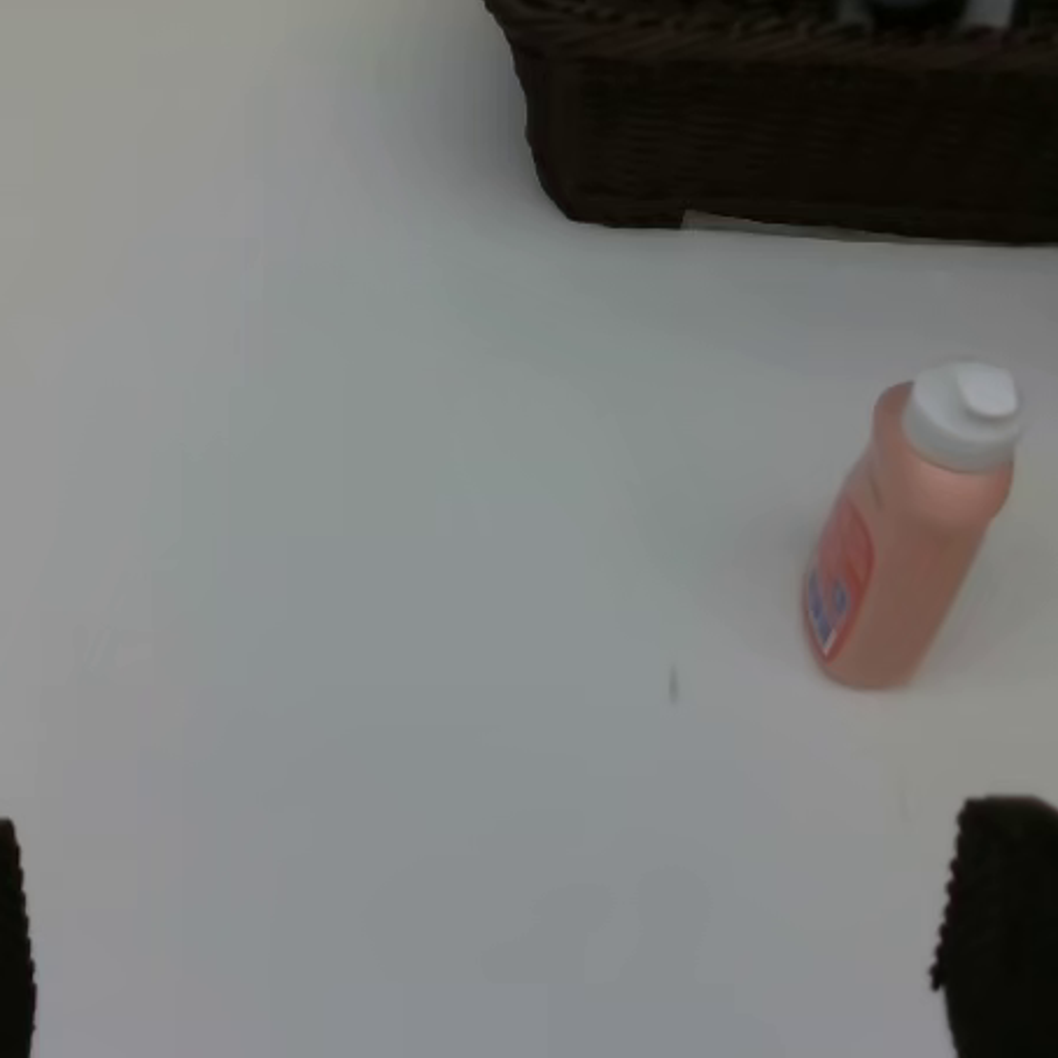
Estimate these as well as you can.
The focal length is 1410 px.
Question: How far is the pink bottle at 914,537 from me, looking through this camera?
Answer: The pink bottle at 914,537 sits about 13.8 inches away.

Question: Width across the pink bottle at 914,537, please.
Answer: I'd estimate 1.5 inches.

